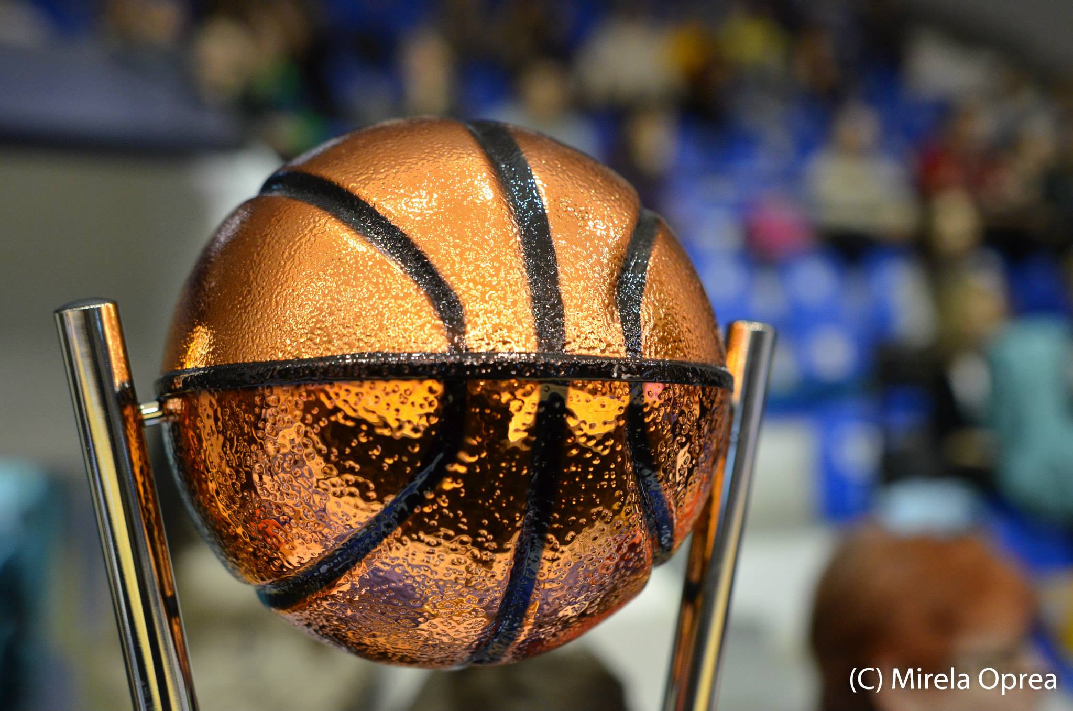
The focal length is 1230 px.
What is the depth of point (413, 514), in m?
0.296
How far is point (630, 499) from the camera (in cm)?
31.1
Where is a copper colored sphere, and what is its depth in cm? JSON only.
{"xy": [446, 394], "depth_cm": 28.8}
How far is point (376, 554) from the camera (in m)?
0.302
